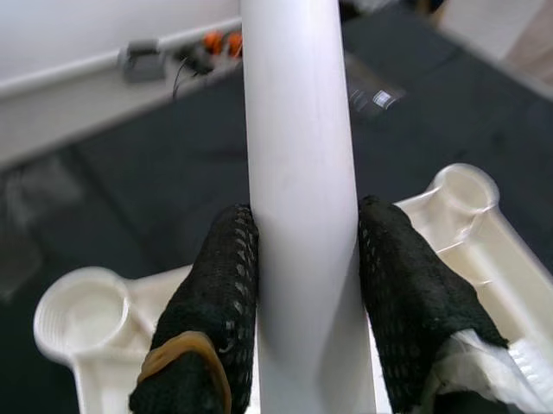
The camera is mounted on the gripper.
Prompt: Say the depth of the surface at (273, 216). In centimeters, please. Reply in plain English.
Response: The camera sees the surface at (273, 216) at a depth of 9 cm.

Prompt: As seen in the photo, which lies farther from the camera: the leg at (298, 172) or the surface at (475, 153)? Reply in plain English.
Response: When the leg at (298, 172) and the surface at (475, 153) are compared by camera distance, the farther is the surface at (475, 153).

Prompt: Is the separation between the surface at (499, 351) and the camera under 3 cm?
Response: No

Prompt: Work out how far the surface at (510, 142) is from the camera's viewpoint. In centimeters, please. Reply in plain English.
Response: The camera is separated from the surface at (510, 142) by 40 cm.

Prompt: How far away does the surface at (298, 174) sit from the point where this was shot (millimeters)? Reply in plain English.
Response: The range from the camera to the surface at (298, 174) is 85 mm.

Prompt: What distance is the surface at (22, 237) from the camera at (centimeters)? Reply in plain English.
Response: The estimated depth of the surface at (22, 237) from the camera is 28 cm.

